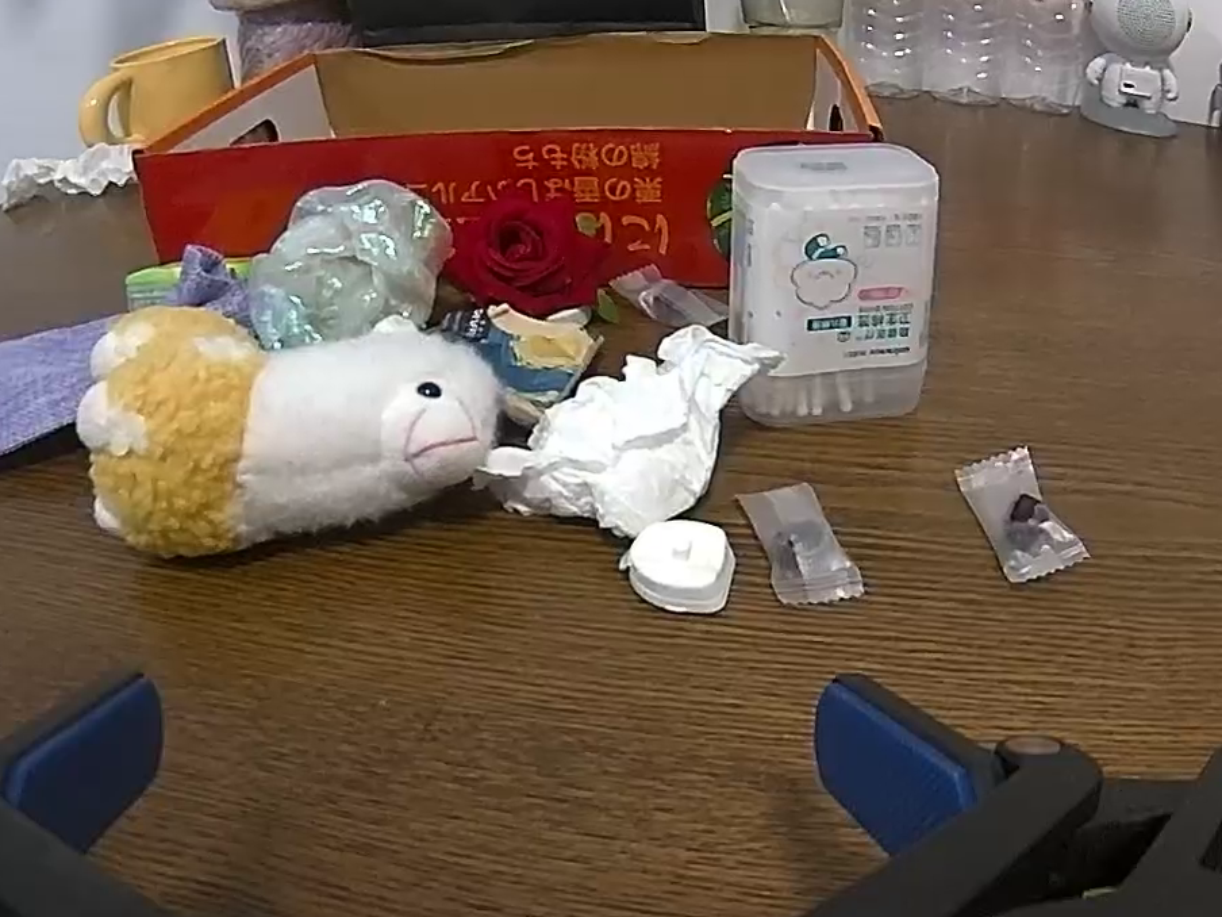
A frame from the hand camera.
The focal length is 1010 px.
Q: How far should the jaws open to grab the white cap seen at [680, 563]?
A: 1.1 inches
Q: Which is further into the scene, the tissue seen at [621, 452] or the purple cloth seen at [27, 386]?
A: the purple cloth
Q: how far away is the white cap seen at [680, 563] from the camera in this shot
A: 10.1 inches
Q: Measure the straight-line distance from the tissue seen at [621, 452] to the white cap seen at [680, 563].
A: 1.4 inches
